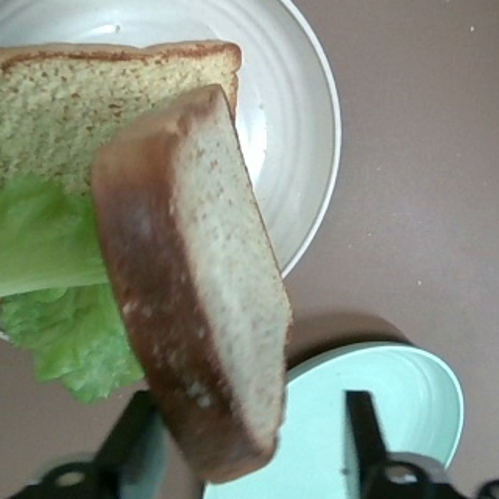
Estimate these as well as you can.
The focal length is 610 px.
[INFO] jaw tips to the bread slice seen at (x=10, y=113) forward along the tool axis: 7.5 cm
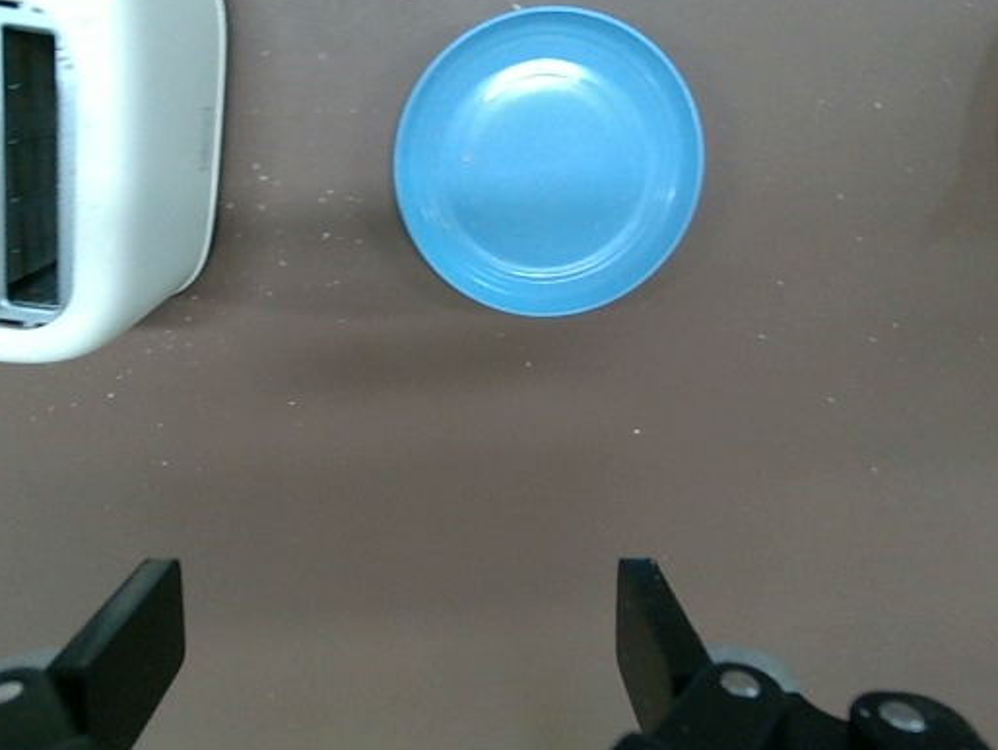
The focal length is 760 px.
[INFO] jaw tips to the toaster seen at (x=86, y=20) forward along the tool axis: 17.5 cm
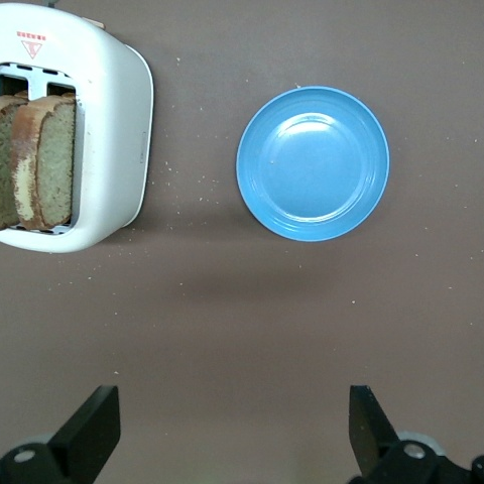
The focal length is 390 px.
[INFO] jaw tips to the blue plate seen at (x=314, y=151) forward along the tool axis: 37.0 cm
